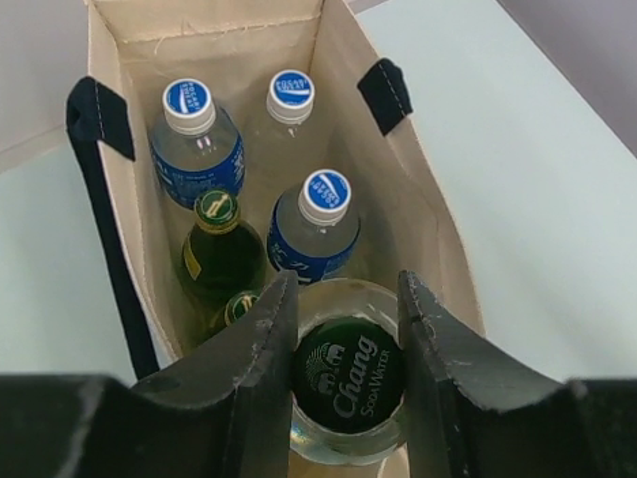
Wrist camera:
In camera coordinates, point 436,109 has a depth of 602 mm.
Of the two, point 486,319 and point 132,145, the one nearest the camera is point 132,145.
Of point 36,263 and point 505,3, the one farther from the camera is point 505,3.
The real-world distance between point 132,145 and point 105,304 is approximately 240 mm.
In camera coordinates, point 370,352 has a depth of 116 mm.
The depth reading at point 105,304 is 486 mm.
